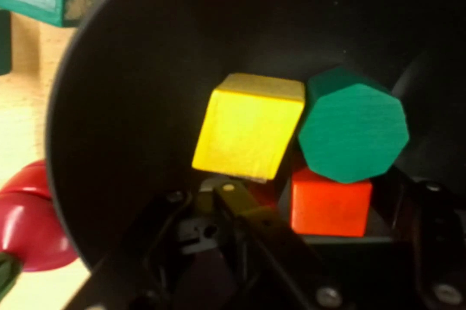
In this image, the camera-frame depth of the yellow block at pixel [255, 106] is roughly 0.117 meters.
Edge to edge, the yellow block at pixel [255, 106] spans 0.034 meters.
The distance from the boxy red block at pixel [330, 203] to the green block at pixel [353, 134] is 0.033 meters.
